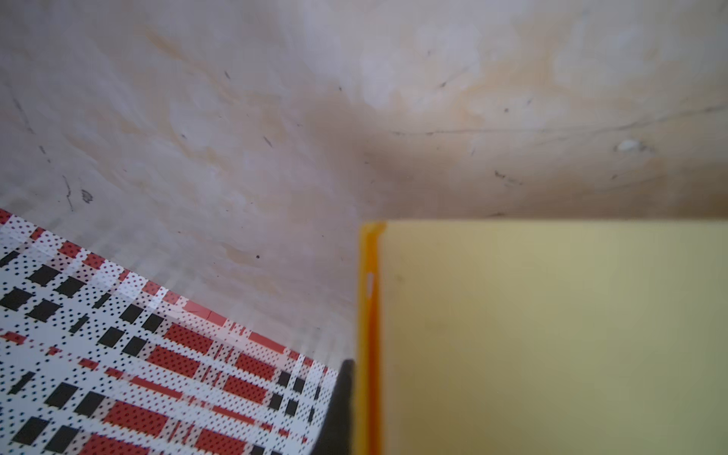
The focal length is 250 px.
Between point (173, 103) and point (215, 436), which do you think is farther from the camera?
point (215, 436)

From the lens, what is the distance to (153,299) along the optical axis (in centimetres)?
40.4

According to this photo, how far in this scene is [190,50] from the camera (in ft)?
0.392

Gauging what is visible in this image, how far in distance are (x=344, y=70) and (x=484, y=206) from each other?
0.097 metres

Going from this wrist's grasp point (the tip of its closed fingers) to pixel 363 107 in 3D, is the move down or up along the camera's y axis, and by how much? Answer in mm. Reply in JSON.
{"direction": "up", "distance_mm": 102}

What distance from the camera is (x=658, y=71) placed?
0.087 metres

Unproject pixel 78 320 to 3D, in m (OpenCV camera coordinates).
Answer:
(-0.397, 0.123, 0.350)

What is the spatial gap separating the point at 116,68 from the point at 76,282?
1.297ft

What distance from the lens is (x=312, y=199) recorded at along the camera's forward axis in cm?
17.0

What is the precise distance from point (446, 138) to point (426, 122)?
1.2 centimetres

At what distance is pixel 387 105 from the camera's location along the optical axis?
0.116 metres

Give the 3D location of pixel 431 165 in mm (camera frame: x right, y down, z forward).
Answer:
(33, -29, 132)

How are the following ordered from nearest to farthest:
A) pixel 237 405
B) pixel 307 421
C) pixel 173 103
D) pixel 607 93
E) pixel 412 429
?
pixel 412 429, pixel 607 93, pixel 173 103, pixel 237 405, pixel 307 421

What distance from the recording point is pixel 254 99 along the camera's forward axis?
0.130 meters

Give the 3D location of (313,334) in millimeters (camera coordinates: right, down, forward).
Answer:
(-75, 140, 351)

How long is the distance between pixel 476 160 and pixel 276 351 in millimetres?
486

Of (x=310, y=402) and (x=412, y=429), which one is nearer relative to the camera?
(x=412, y=429)

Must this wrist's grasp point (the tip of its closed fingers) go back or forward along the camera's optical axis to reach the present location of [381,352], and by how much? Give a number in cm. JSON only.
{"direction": "back", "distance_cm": 2.8}

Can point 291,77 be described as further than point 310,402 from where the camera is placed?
No

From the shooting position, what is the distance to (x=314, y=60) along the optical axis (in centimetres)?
11.0

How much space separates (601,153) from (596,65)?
3.7 centimetres

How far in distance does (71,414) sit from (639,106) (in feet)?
1.880

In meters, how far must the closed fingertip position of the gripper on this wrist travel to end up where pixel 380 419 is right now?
0.034

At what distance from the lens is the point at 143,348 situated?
376mm

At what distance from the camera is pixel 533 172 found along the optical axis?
0.122 meters

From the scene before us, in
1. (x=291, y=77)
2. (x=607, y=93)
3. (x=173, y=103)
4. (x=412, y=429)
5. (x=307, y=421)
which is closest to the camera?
(x=412, y=429)

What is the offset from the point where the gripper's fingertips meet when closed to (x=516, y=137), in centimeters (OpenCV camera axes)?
(6.5, -8.7, 1.8)
